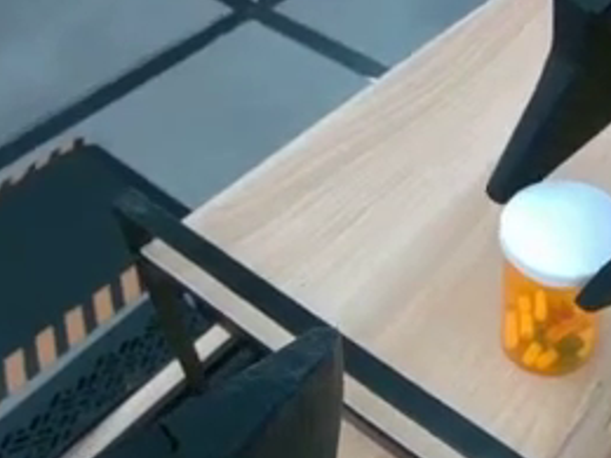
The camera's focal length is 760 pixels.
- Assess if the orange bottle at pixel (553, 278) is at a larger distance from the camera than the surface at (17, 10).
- no
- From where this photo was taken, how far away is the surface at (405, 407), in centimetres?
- It's 25.0 centimetres away.
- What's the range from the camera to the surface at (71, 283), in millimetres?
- Around 1657 millimetres.
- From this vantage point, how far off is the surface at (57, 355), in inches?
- Roughly 60.6 inches.
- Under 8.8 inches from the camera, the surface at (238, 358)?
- no
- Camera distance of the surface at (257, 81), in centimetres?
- About 206.2 centimetres.
